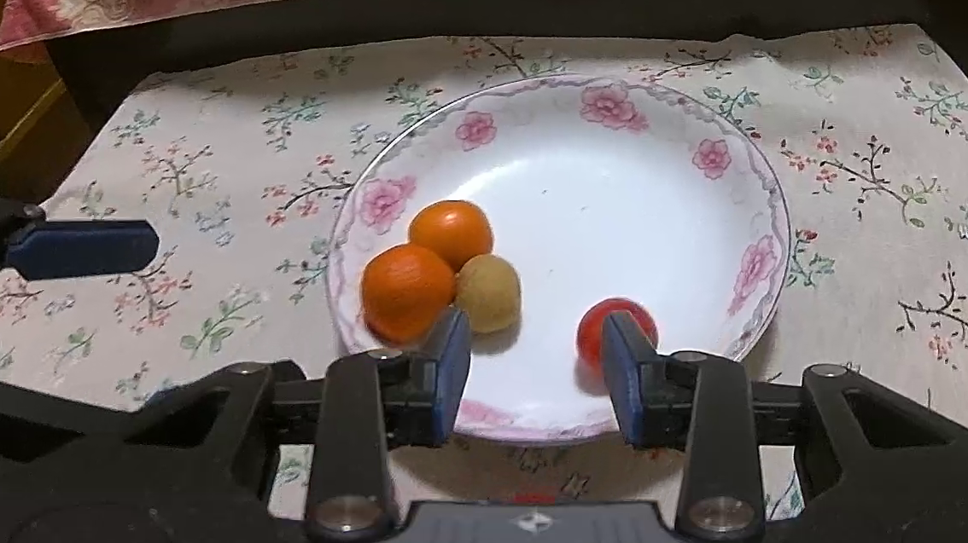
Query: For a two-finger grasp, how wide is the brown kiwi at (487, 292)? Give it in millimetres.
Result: 24 mm
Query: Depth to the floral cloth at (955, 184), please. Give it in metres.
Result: 0.26 m
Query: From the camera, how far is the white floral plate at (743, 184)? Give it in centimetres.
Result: 25 cm
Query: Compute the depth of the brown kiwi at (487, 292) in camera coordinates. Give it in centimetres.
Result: 23 cm
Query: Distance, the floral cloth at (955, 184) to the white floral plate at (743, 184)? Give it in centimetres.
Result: 12 cm
